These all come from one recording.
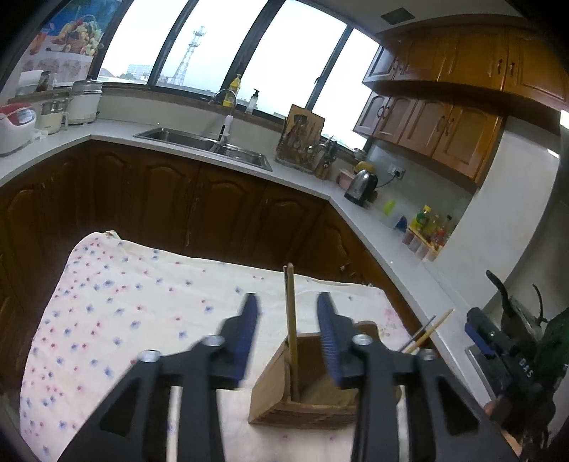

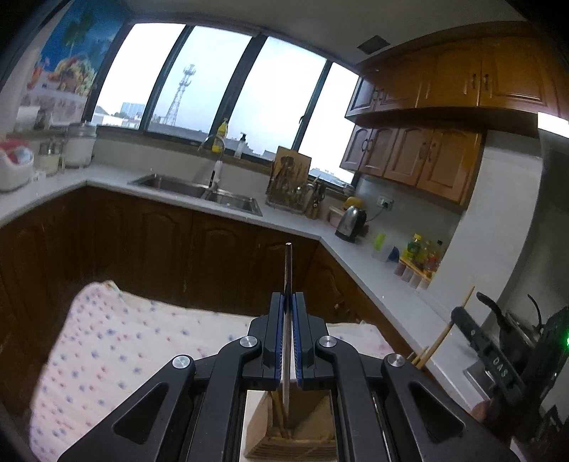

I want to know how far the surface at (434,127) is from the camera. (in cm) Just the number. 93.5
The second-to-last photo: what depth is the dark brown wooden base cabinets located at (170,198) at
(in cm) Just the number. 96.4
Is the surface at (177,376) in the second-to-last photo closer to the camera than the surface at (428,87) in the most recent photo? Yep
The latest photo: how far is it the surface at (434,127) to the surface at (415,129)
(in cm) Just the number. 16.4
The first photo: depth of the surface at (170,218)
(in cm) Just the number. 100.8
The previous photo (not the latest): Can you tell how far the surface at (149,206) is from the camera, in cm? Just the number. 95.2
